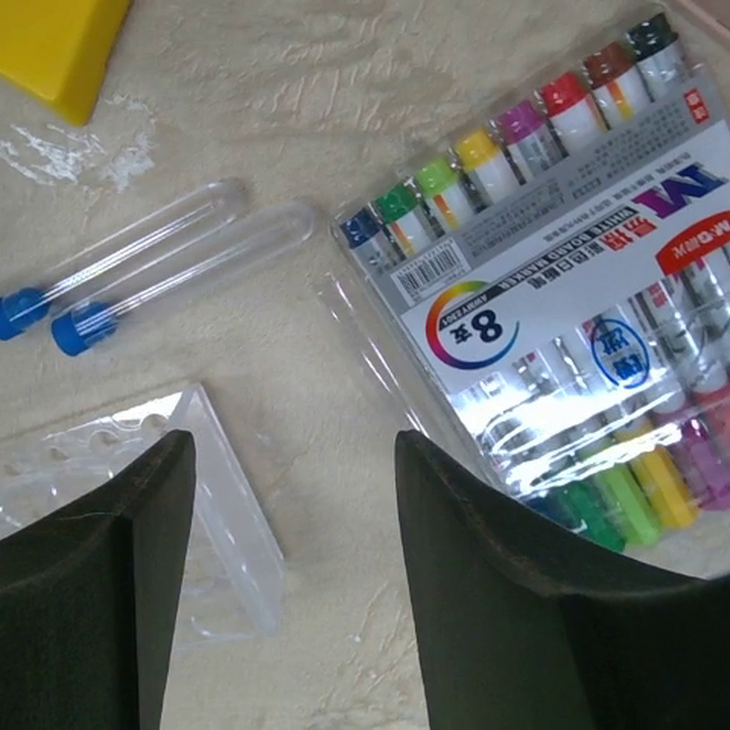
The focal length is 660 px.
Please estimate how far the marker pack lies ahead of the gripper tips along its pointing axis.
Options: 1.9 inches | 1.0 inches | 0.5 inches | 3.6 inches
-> 1.9 inches
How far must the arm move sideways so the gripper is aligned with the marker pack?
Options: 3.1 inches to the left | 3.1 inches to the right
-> 3.1 inches to the right
